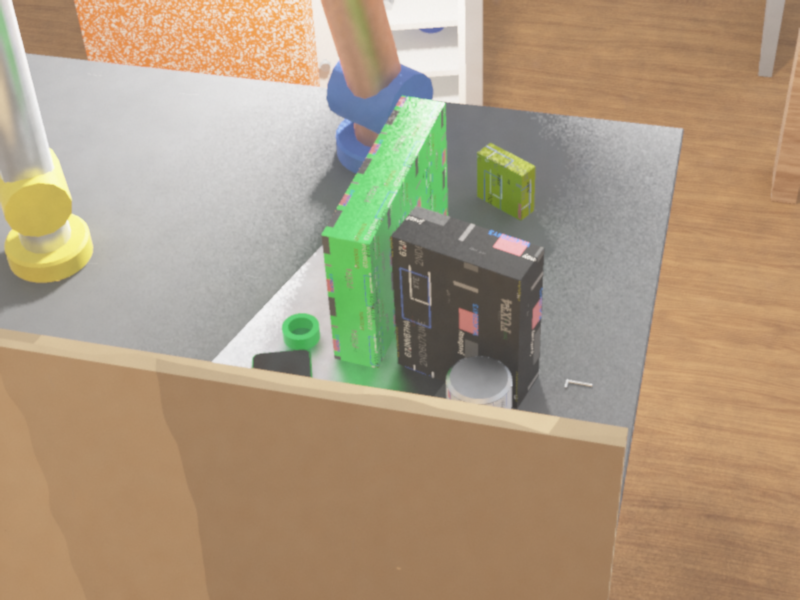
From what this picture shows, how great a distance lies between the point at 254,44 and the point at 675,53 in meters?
1.368

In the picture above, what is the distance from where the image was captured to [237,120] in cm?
211.7

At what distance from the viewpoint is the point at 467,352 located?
5.419 feet

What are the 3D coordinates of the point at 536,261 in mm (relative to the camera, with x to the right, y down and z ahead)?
(153, -43, 1554)

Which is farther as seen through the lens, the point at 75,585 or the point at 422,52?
the point at 422,52

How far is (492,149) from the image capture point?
6.271 feet

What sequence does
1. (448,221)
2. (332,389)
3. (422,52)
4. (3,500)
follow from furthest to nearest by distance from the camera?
(422,52)
(448,221)
(3,500)
(332,389)

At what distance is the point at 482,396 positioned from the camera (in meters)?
1.545

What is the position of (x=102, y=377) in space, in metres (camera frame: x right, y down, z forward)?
(-0.253, 0.066, 1.182)

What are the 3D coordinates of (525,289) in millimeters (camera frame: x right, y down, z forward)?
(140, -12, 1551)

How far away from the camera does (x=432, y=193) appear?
5.930ft

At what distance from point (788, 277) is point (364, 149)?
1.512 metres

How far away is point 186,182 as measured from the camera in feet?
6.608

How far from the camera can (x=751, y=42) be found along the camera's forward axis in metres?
3.852

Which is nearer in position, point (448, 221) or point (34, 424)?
point (34, 424)

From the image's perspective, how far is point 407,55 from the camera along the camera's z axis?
3362mm

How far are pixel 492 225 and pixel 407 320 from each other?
304 mm

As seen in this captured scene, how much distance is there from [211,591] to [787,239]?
2223 millimetres

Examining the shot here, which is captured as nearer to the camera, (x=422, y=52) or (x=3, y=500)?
(x=3, y=500)

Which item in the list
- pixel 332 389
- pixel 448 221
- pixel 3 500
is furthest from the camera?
pixel 448 221

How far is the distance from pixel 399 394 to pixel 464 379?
1.450ft

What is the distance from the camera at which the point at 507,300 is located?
61.31 inches

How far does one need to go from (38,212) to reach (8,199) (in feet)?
0.145
